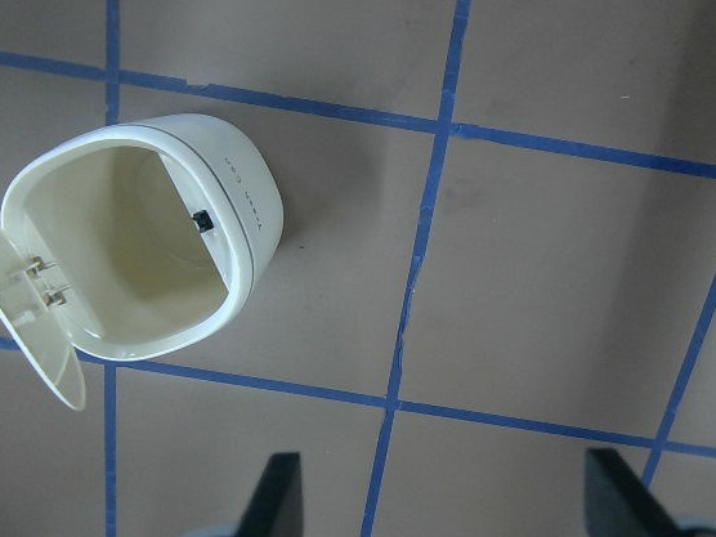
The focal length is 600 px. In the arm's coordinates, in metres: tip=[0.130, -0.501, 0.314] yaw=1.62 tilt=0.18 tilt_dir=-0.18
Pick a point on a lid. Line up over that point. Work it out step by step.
Lid: at (34, 323)
Going straight down, the gripper lands at: (429, 226)
Gap right in the picture ≈ -0.215 m
Gap up in the picture ≈ -0.018 m
Picture right, in the arm's axes = (cos(yaw), sin(yaw)) = (cos(1.62), sin(1.62)) = (-0.049, 0.999)
Picture up, in the arm's axes = (-sin(yaw), cos(yaw)) = (-0.999, -0.049)
Move = gap right × picture right + gap up × picture up = -0.215 × (-0.049, 0.999) + (-0.018) × (-0.999, -0.049) = (0.029, -0.214) m
New position = tip + move = (0.130, -0.501) + (0.029, -0.214) = (0.159, -0.715) m
Distance to move = √(0.029² + (-0.214)²) = 0.216 m
Lined up before moving (within 0.02 m)? 0.216 ≥ 0.02, so no
